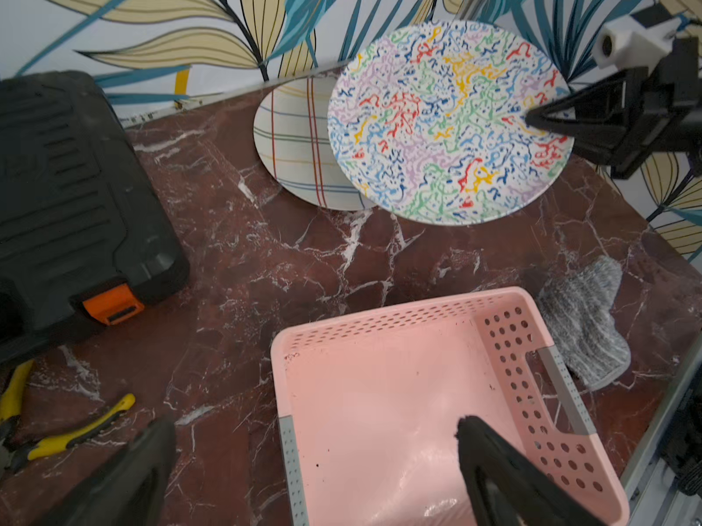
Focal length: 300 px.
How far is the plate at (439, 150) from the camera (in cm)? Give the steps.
Actual size ≈ 20.9 cm
Edge pixels: (329, 133), (523, 117)
Size in pixels = √((523 − 329)² + (133 − 117)²) = 195 px
Distance = focal length × actual size / size in pixels = 300 × 20.9 / 195 = 32.2 cm
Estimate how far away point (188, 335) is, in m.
0.33
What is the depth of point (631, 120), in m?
0.25
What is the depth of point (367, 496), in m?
0.30
